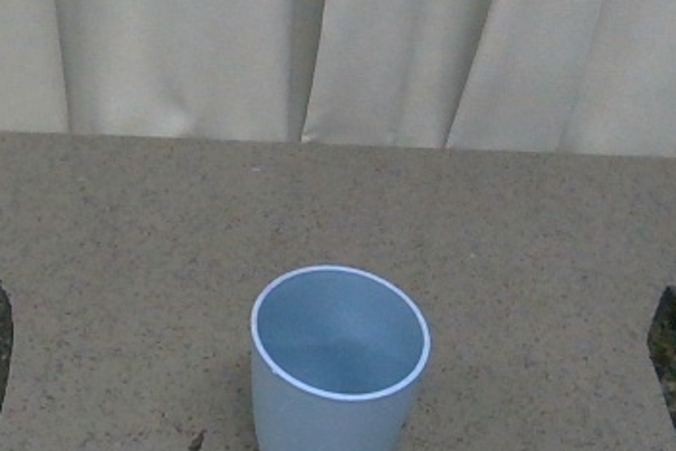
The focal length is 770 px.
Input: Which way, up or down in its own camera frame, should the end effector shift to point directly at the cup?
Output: Down
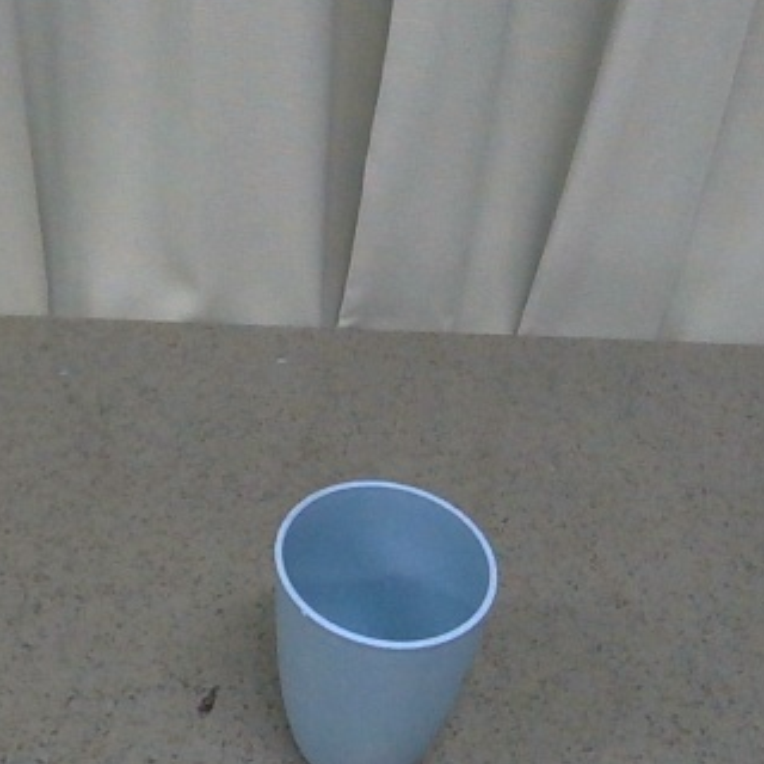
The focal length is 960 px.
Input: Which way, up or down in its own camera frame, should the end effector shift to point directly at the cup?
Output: Down
